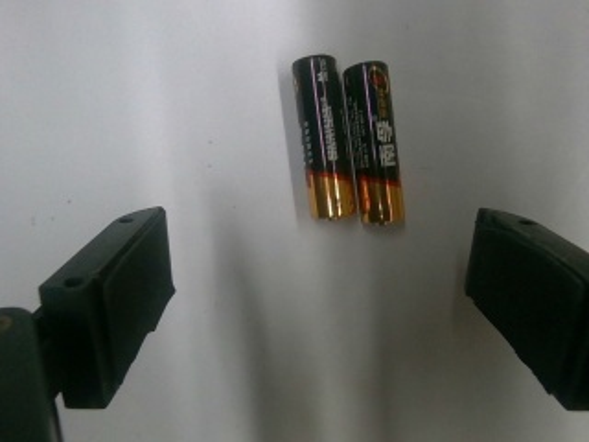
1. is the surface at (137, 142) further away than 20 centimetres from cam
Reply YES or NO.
NO.
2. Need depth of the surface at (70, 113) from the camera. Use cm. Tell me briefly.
The depth is 12.6 centimetres.
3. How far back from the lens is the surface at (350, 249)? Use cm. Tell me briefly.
Approximately 13.8 centimetres.
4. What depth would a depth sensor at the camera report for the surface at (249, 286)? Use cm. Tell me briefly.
Its depth is about 13.5 centimetres.
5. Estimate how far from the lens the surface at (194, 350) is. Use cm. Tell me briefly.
13.5 centimetres, roughly.
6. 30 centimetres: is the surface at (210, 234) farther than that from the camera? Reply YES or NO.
NO.
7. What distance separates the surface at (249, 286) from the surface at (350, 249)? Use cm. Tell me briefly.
Estimated: 3.7 centimetres.
